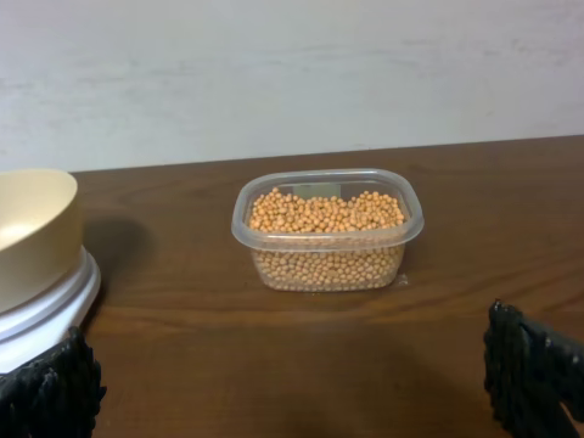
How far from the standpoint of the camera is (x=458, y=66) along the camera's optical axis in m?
0.547

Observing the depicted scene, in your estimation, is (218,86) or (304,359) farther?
(218,86)

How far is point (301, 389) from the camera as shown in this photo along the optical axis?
0.275 meters

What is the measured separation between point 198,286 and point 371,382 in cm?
18.0

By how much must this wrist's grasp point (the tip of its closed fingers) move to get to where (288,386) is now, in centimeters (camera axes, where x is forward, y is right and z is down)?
(18.2, 0.2, 8.3)

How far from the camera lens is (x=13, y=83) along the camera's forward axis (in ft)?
1.798

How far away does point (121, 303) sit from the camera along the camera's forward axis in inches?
14.14

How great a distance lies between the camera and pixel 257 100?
0.566 m

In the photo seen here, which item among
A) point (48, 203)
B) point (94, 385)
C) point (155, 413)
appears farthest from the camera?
point (48, 203)

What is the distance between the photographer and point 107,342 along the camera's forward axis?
0.320 meters

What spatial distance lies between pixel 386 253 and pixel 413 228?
29 mm

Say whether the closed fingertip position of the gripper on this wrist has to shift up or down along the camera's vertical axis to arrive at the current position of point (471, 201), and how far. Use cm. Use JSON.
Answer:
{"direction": "up", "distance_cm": 5.5}

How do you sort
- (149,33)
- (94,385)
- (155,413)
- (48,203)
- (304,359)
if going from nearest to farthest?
(94,385), (155,413), (304,359), (48,203), (149,33)

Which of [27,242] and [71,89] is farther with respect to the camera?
[71,89]

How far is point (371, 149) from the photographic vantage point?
23.93 inches

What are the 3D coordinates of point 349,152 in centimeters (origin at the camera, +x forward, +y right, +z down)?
(60.8, 8.8, -10.1)

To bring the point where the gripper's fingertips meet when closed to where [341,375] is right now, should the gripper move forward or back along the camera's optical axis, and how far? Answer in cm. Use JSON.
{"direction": "forward", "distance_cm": 18.8}

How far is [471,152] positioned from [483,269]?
268mm

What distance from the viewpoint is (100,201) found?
53.5cm

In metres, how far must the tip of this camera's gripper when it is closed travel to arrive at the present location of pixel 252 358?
0.218

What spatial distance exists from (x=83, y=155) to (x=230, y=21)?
30.9cm

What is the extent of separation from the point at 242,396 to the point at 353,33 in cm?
46.0

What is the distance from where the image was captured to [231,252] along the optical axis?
1.359ft

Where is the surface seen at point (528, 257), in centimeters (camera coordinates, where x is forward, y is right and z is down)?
(37.8, 22.3, 3.6)

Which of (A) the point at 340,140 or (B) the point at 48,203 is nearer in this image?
(B) the point at 48,203

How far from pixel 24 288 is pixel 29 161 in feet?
1.347

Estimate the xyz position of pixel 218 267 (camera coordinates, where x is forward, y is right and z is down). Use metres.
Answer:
(0.396, -0.074, 0.048)
